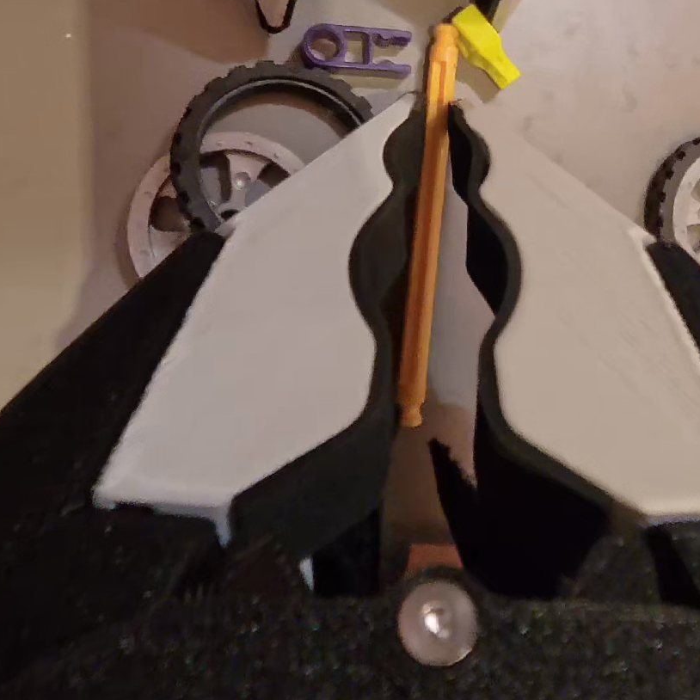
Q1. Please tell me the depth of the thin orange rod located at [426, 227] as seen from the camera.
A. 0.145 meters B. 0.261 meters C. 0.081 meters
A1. A.

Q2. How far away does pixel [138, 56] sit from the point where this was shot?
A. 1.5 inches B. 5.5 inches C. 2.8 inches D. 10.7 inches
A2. B.

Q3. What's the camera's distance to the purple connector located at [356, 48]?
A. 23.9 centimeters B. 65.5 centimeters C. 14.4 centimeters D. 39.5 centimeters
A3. C.

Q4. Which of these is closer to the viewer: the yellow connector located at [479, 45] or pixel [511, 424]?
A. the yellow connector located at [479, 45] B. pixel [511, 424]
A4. B.

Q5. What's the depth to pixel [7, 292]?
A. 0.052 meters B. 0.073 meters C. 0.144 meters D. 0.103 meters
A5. C.

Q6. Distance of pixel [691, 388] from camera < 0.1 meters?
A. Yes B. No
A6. A.

